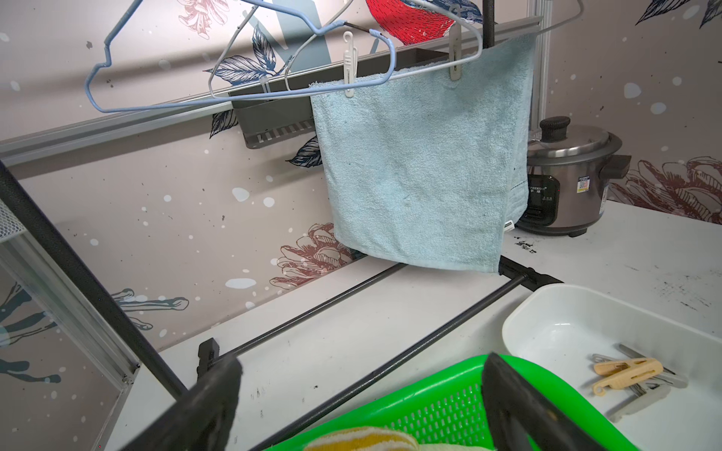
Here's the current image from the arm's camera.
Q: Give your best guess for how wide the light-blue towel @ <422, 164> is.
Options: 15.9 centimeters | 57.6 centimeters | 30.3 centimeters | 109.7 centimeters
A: 30.3 centimeters
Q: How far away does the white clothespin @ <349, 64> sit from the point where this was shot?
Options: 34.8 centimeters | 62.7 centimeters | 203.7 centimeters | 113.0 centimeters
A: 34.8 centimeters
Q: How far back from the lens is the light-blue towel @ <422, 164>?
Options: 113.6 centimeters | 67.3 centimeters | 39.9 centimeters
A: 39.9 centimeters
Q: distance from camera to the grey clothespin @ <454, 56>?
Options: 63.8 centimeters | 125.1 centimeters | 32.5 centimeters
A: 32.5 centimeters
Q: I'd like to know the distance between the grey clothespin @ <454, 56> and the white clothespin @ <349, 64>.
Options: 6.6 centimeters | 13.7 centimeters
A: 13.7 centimeters
